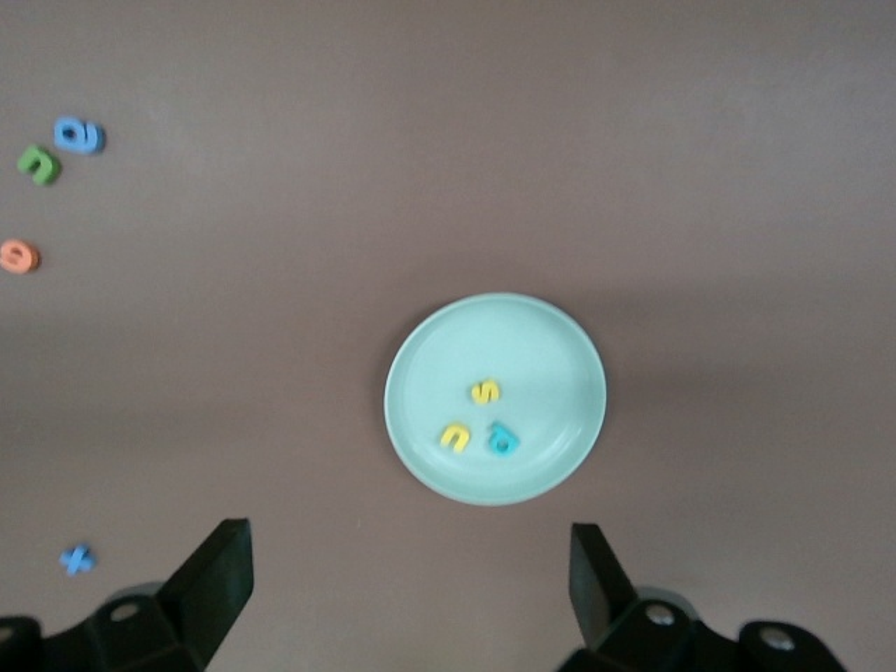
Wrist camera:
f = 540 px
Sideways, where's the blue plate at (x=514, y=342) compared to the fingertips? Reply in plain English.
Lining my fingers up with the blue plate takes a sideways move of 7.1 centimeters right.
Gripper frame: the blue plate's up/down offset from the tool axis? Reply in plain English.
In the end effector frame, the vertical misalignment between the approach axis and the blue plate is 1.8 centimeters up.
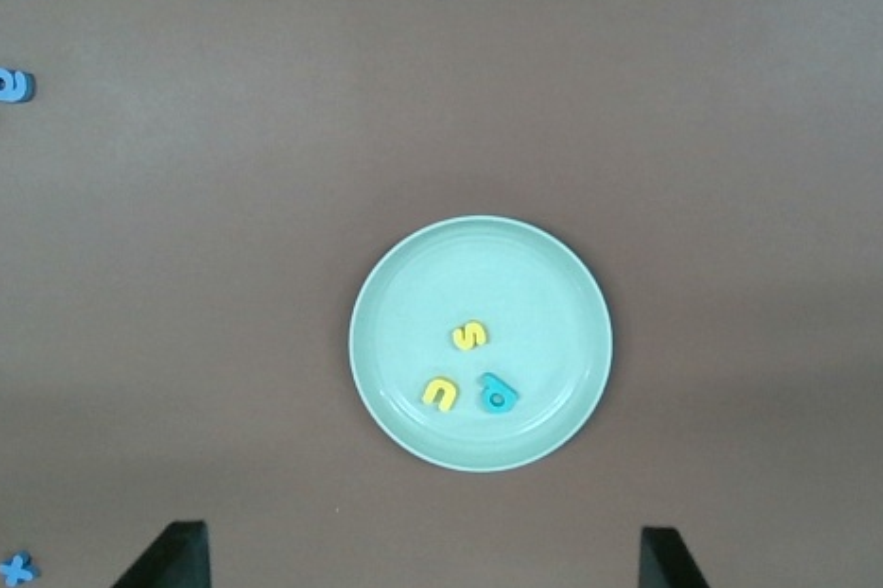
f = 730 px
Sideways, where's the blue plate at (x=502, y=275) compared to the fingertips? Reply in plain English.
Lining my fingers up with the blue plate takes a sideways move of 3.2 centimeters right.
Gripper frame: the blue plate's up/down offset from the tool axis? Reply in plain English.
In the end effector frame, the vertical misalignment between the approach axis and the blue plate is 1.5 centimeters up.
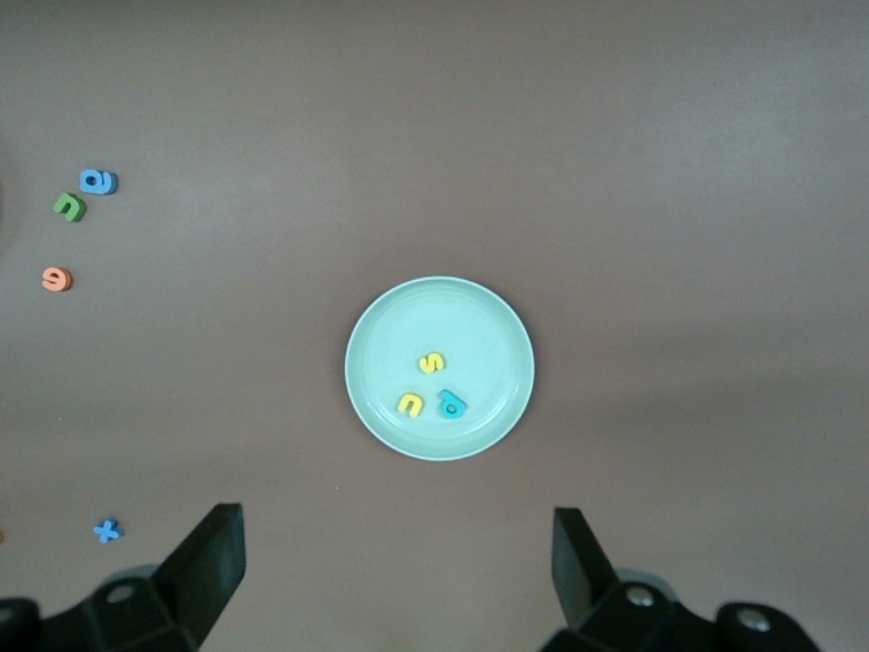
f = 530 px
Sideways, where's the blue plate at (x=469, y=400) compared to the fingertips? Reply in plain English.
Lining my fingers up with the blue plate takes a sideways move of 4.9 centimeters right.
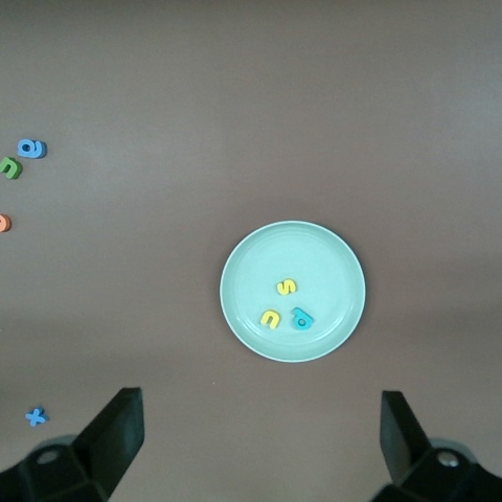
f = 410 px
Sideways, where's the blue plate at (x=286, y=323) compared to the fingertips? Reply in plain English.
Lining my fingers up with the blue plate takes a sideways move of 0.6 centimeters right.
